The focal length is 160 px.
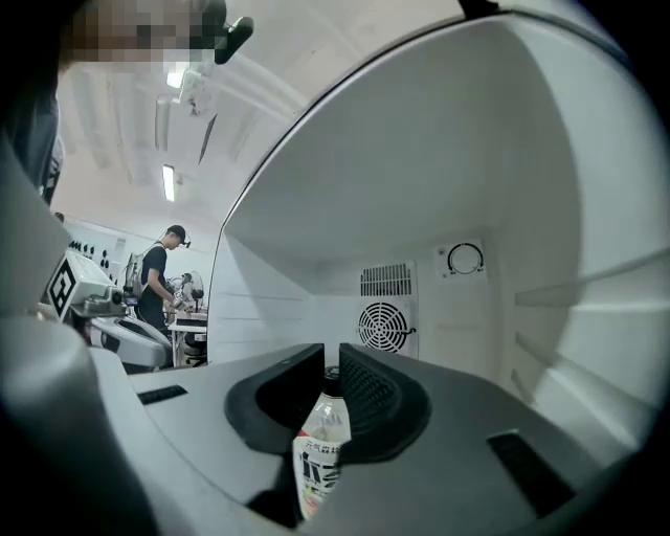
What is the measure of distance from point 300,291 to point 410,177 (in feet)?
0.96

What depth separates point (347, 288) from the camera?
0.30 metres

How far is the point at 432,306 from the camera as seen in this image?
19.5 centimetres

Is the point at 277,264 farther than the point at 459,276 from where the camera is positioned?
Yes

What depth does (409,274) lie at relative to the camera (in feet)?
0.74

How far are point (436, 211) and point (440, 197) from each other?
24 mm

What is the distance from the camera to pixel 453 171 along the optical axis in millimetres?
96

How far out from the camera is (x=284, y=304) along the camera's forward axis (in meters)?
0.31

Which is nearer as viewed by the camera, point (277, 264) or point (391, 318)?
point (391, 318)

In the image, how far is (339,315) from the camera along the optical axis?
0.988 ft

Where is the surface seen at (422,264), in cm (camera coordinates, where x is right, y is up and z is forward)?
(12.8, 0.1, 21.5)

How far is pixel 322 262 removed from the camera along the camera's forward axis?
1.162 feet

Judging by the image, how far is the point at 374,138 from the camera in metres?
0.09

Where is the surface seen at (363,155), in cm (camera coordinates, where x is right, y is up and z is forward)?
(2.1, 8.0, 10.2)

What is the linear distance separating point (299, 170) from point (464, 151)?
127mm

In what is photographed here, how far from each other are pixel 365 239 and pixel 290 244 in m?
0.13

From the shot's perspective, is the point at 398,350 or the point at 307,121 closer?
the point at 307,121
